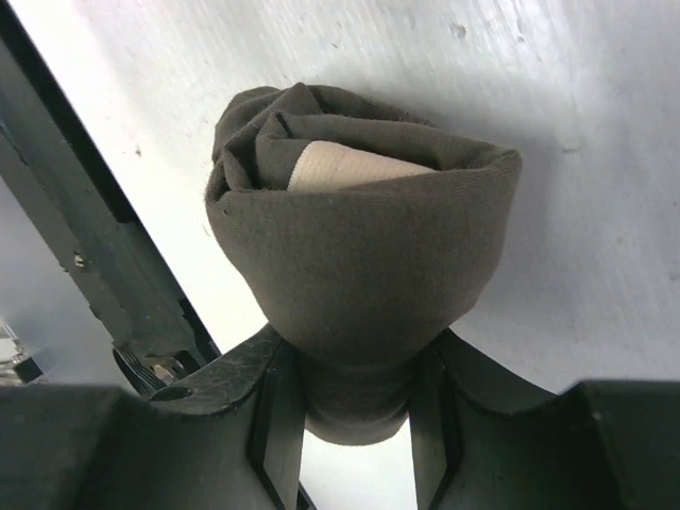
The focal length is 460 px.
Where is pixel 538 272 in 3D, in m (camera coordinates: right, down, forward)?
(0.055, 0.005, 0.125)

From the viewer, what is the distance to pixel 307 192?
0.267 feet

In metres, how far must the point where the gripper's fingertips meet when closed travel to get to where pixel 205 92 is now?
0.099

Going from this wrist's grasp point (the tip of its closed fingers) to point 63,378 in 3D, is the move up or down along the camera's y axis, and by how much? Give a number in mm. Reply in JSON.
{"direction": "down", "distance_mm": 139}

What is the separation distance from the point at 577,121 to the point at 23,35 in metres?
0.277

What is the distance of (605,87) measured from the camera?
0.310 feet

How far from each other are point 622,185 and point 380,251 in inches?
2.44

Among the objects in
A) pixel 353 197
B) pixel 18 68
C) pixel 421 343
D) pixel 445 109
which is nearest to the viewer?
pixel 353 197

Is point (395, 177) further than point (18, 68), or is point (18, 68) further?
point (18, 68)

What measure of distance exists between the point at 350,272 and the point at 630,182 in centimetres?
6.8

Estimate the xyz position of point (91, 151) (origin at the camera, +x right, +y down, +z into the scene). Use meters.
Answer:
(-0.141, -0.059, 0.270)

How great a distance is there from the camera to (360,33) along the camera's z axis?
124 mm

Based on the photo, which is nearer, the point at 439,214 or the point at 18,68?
the point at 439,214

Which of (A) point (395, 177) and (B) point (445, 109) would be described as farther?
(B) point (445, 109)

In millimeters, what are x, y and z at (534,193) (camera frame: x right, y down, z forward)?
(50, -16, 115)

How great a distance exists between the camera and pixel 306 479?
0.952 feet

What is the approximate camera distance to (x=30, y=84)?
0.267 metres

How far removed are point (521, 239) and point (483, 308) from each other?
29 mm

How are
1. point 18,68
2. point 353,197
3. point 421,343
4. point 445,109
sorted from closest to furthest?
1. point 353,197
2. point 421,343
3. point 445,109
4. point 18,68

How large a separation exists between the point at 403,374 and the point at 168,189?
0.163 meters

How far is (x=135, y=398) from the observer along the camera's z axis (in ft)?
0.139

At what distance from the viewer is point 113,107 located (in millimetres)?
220

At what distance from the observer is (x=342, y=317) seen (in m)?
0.091

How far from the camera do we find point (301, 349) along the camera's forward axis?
10.1 cm

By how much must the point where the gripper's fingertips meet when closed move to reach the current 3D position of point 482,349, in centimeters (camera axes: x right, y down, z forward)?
(4.2, 1.3, 0.1)

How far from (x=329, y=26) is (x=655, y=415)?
0.413 ft

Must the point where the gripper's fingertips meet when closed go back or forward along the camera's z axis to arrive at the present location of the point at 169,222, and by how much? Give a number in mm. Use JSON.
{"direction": "forward", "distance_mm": 90}
